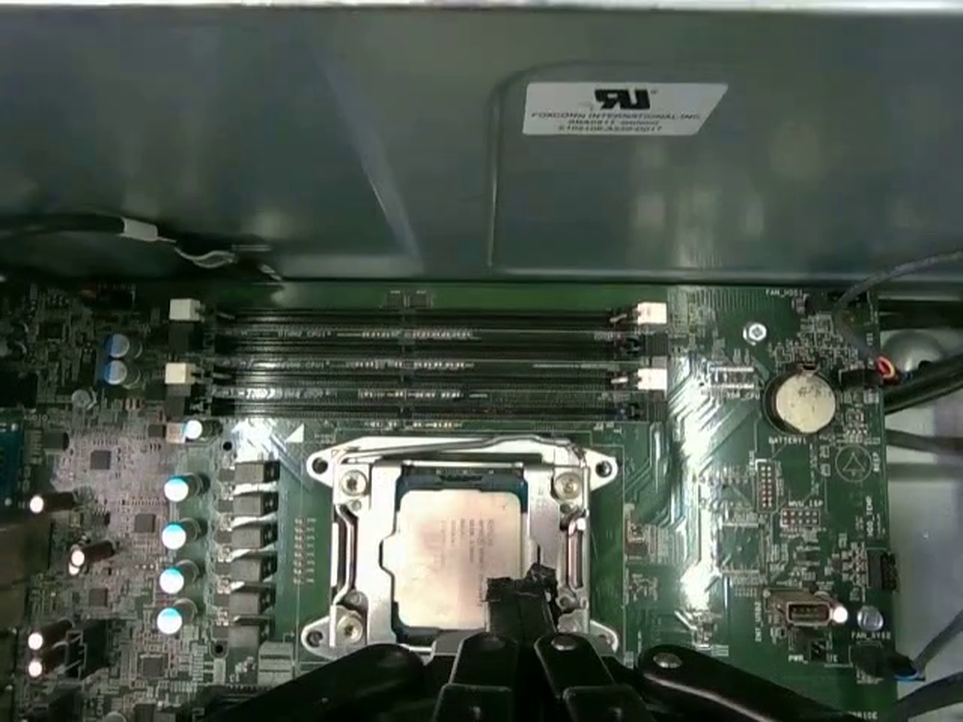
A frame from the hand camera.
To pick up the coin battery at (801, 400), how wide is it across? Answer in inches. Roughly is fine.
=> Roughly 1 in
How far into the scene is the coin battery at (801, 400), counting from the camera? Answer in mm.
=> Roughly 197 mm
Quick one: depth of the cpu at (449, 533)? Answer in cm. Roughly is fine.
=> Roughly 19 cm
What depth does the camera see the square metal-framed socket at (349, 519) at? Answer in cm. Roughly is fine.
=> Roughly 20 cm
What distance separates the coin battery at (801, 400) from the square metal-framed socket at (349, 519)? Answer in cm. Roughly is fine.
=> Roughly 15 cm
